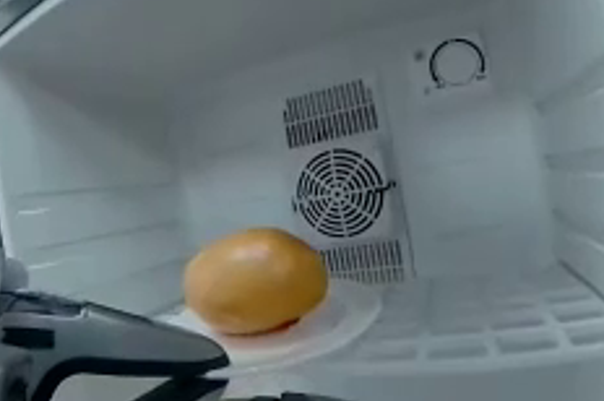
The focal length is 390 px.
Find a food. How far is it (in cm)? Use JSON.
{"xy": [256, 279], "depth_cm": 22.1}
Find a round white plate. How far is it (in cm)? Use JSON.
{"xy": [251, 358], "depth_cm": 21.1}
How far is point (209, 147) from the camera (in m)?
0.408
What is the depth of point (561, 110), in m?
0.226
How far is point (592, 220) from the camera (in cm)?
20.7
